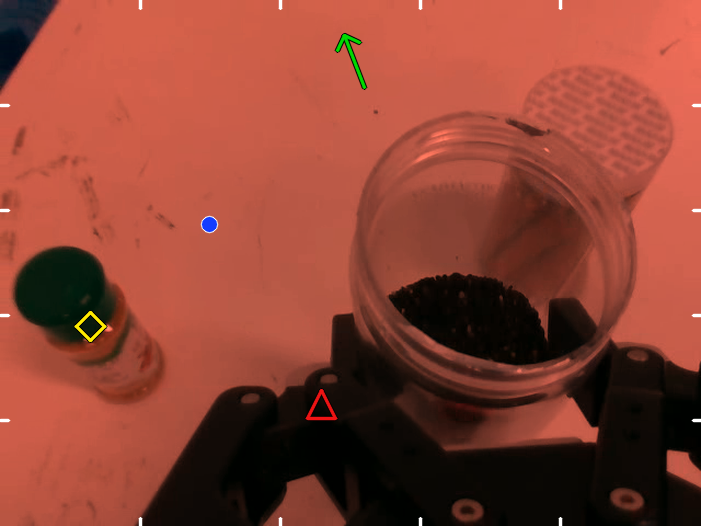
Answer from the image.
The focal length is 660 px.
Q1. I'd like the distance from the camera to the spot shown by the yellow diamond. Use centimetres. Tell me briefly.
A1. Close to 28.0 centimeters.

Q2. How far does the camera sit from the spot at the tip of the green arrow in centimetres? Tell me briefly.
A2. 48.3 centimeters, roughly.

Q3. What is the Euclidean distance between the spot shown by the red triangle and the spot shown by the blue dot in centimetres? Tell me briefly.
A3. About 28.9 centimeters.

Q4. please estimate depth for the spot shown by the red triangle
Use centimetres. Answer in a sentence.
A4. The spot shown by the red triangle sits about 13.1 centimeters away.

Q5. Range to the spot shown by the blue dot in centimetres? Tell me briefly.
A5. About 40.4 centimeters from the camera.

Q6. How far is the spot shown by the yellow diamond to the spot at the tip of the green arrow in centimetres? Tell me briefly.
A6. Best guess: 29.8 centimeters.

